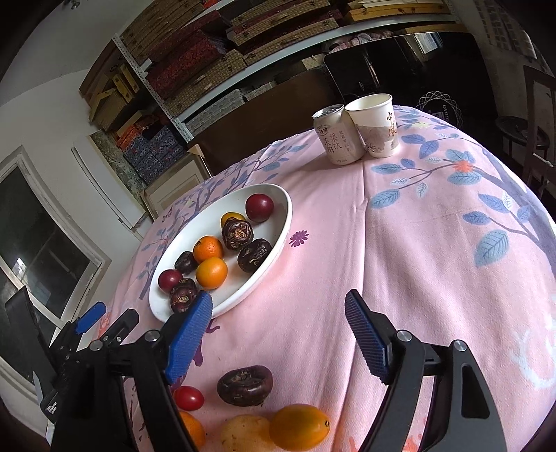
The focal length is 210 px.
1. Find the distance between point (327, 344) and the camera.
6.0in
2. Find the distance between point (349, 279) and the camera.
7.2in
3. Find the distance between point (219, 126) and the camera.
42.6in
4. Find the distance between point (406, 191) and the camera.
8.1in
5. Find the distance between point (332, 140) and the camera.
11.6in
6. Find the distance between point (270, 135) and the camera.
42.5in
